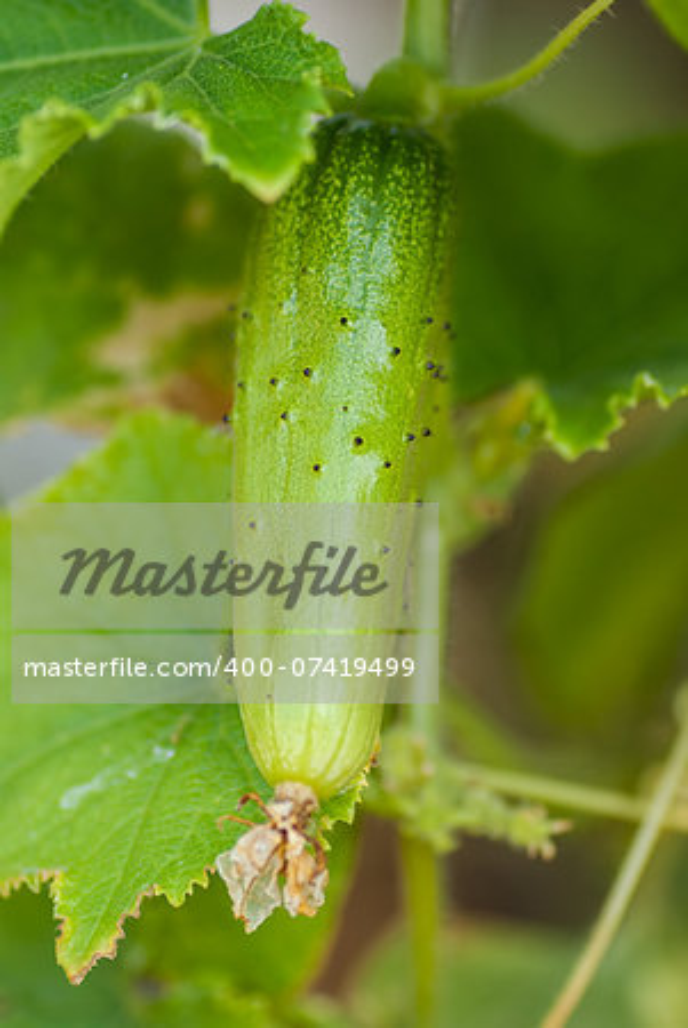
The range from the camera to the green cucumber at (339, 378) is 328 mm.
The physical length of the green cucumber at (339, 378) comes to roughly 108 mm.
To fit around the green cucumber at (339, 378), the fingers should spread 34 mm.
